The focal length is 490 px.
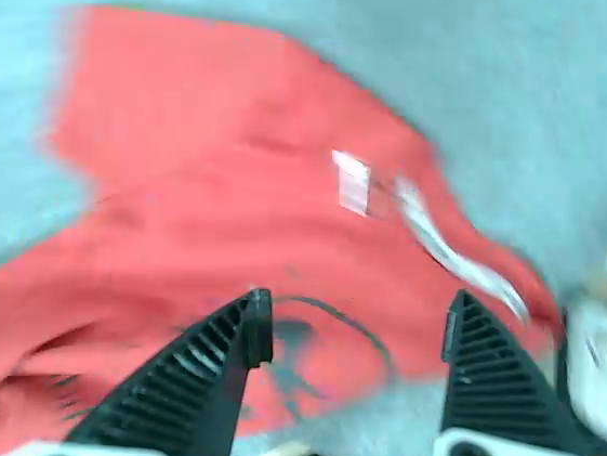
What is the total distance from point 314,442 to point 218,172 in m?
0.162

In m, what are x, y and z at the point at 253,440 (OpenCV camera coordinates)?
(-0.029, 0.121, 0.282)

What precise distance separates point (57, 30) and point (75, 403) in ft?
0.665

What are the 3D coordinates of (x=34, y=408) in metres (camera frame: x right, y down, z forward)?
(-0.153, 0.102, 0.276)

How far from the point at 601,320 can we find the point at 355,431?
15.0 cm

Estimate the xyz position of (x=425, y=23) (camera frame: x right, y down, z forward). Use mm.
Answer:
(63, -106, 257)

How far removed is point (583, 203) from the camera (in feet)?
0.897

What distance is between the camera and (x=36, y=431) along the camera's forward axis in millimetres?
278

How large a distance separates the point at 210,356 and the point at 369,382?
0.639 feet

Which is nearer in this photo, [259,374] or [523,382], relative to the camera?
[523,382]

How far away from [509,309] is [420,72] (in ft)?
0.455

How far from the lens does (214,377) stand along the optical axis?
3.88 inches

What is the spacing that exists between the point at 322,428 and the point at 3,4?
0.285 meters

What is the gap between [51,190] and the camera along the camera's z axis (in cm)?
26.2

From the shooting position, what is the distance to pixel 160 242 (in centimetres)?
26.7

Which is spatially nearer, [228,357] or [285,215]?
[228,357]

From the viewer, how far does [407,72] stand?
0.852 feet

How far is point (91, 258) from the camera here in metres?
0.267

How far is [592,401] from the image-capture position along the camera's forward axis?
0.903ft

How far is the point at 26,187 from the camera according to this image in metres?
0.262
